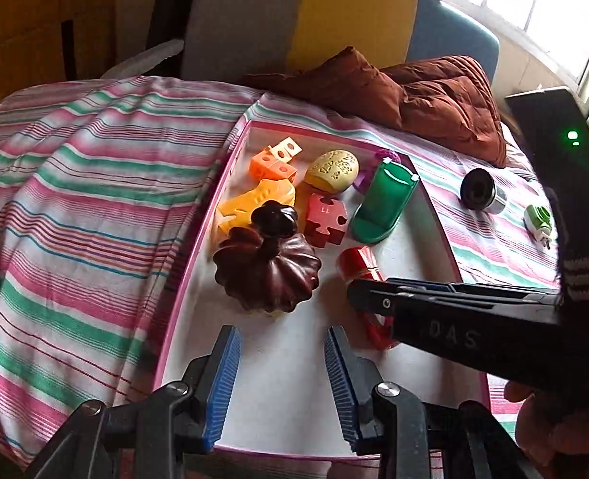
1. Tell me which of the spot at pixel (287, 326) and the spot at pixel (401, 20) is more distant from the lens.
In this photo, of the spot at pixel (287, 326) and the spot at pixel (401, 20), the more distant one is the spot at pixel (401, 20).
2. The spot at pixel (375, 433) vs the spot at pixel (345, 245): is the first one nearer the camera? (Y/N)
Y
3. What's the distance to the spot at pixel (362, 99) from the camera position?
Along the camera's viewing axis, the spot at pixel (362, 99) is 41.5 cm out.
4. Camera distance of the spot at pixel (306, 312)?
The camera sees the spot at pixel (306, 312) at a depth of 18.7 cm.
5. So how far is the spot at pixel (287, 326) from the spot at pixel (306, 312)?
The direct distance between the spot at pixel (287, 326) and the spot at pixel (306, 312) works out to 1.7 cm.
6. So how far away from us is the spot at pixel (82, 233) in this picture?
In this image, the depth of the spot at pixel (82, 233) is roughly 19.8 cm.
7. Measure how far the spot at pixel (375, 433) and the spot at pixel (401, 20) are from each other.
The real-world distance between the spot at pixel (375, 433) and the spot at pixel (401, 20) is approximately 107.7 cm.
8. What is the Euclidean distance between the spot at pixel (362, 99) and the spot at pixel (82, 233)?
Straight-line distance, the spot at pixel (362, 99) to the spot at pixel (82, 233): 41.5 cm.
